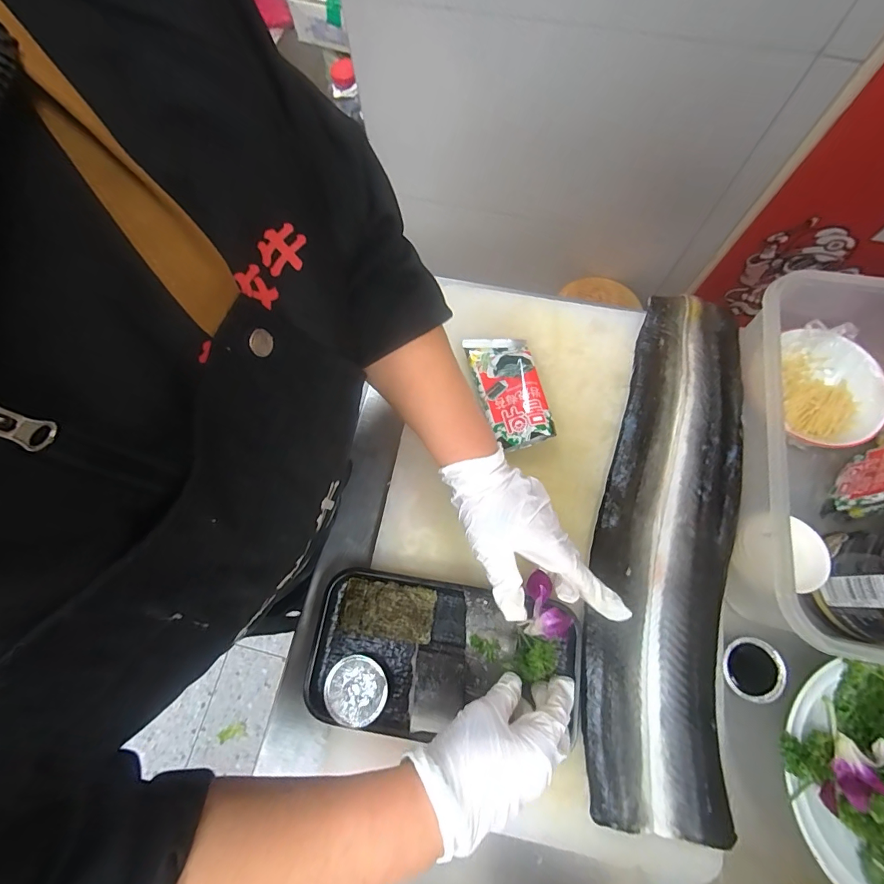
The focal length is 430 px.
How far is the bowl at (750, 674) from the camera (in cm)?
41.2
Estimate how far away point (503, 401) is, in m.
0.466
